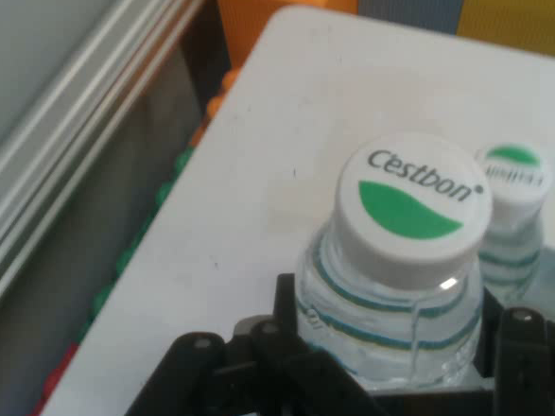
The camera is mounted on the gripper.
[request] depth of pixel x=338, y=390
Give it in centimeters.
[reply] 10.2 centimeters
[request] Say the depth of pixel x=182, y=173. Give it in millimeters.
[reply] 483 millimeters
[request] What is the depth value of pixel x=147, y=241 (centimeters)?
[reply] 45.2 centimeters
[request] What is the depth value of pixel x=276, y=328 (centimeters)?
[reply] 13.4 centimeters
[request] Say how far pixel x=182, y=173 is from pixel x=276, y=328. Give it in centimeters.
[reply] 36.3 centimeters
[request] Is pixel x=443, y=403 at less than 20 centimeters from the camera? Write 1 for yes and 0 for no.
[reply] 1
